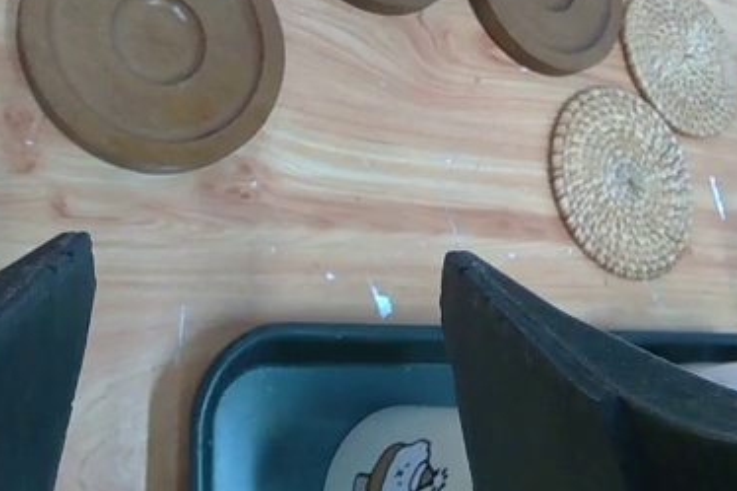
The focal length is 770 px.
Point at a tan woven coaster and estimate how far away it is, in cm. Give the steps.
Position in the image: (617, 160)
Edges: (598, 87), (643, 279)
Span in the image = √((643 − 598)² + (279 − 87)²) = 197 px
Real span ≈ 10.7 cm
Depth = focal length × real span ÷ span in the image = 770 × 10.7 ÷ 197 = 41.8 cm
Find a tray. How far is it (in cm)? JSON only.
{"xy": [288, 387], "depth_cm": 30.7}
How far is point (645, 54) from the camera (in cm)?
45.0
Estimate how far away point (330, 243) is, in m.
0.331
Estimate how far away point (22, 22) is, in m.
0.283
